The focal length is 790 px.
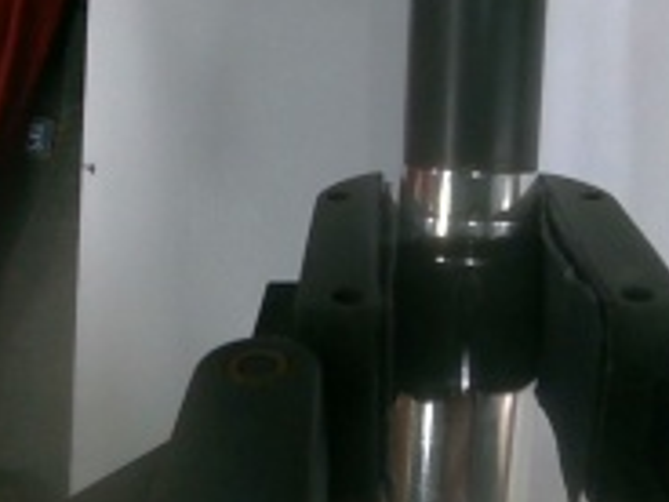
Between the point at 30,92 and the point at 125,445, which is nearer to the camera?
the point at 125,445

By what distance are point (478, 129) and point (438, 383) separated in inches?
1.09

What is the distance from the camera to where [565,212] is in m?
0.084

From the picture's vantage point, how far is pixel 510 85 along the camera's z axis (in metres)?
0.077

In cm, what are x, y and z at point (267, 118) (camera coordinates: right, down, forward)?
(-1.3, -2.7, 16.0)

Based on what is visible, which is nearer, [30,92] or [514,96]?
[514,96]

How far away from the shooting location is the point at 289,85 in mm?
159

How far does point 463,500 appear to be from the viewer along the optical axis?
0.287 feet

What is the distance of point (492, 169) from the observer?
0.079 m

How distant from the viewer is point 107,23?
0.542ft

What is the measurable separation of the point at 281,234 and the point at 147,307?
3.4cm

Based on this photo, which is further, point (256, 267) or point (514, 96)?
point (256, 267)

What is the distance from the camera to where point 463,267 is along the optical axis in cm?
8.0

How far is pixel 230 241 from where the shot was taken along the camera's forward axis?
0.543ft

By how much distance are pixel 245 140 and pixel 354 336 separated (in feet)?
0.328

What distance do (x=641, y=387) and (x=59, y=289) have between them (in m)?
0.190

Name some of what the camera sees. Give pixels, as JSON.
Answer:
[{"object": "silver band", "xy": [463, 198]}]

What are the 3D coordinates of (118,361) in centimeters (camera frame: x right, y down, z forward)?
(-4.6, 2.3, 17.5)
